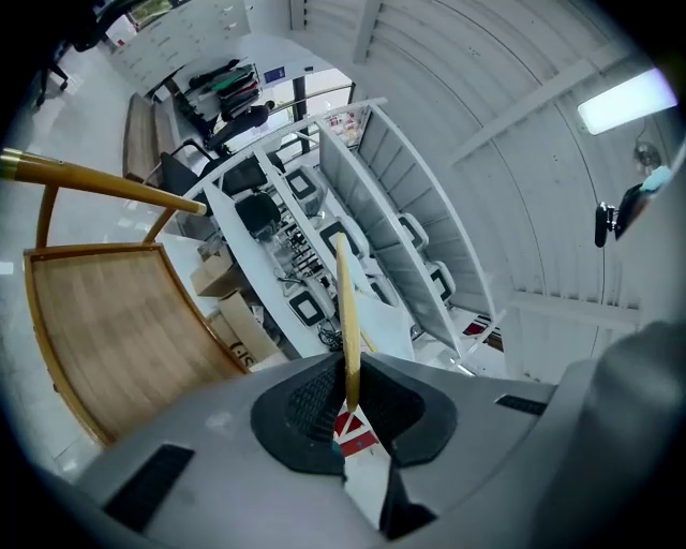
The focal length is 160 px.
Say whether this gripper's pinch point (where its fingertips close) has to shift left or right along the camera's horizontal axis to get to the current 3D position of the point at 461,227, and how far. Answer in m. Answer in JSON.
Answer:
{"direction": "right", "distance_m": 0.752}

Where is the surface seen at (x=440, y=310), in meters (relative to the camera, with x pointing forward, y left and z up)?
(0.934, -0.585, -0.223)

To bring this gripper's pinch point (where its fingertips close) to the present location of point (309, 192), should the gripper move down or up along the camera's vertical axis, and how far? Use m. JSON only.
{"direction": "up", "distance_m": 0.599}

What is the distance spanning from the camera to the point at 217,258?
813mm

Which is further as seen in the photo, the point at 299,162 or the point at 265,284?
the point at 299,162

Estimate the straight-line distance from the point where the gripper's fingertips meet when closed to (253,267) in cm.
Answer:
91.4

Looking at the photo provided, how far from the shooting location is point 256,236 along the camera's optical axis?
1.039m

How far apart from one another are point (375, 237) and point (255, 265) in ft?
2.983

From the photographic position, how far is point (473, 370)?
11.670 ft

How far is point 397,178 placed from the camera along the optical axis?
120.9 centimetres

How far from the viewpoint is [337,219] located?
0.915 meters

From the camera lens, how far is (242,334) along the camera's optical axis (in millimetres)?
788

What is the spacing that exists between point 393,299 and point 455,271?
2.181 ft

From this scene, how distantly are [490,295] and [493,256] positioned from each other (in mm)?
1065

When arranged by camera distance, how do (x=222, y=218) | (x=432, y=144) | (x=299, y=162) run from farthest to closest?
(x=299, y=162) > (x=432, y=144) > (x=222, y=218)

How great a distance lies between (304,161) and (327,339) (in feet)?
20.179

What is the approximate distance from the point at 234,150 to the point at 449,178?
4797 millimetres

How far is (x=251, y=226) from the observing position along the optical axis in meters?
1.003

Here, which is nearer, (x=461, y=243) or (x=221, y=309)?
(x=221, y=309)

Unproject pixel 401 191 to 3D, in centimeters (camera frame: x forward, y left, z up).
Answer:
(126.7, -46.5, 71.9)

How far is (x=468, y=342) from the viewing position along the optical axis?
3645mm

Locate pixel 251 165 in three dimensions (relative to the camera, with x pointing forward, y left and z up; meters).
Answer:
(1.144, 0.838, 0.960)

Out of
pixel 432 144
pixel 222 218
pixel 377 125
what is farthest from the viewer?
pixel 432 144

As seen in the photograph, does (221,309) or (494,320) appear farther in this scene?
(494,320)

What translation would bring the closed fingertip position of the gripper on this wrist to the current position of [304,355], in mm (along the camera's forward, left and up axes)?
(715, 239, -388)

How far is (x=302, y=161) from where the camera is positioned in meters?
5.064

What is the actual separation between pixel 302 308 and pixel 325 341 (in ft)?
1.236
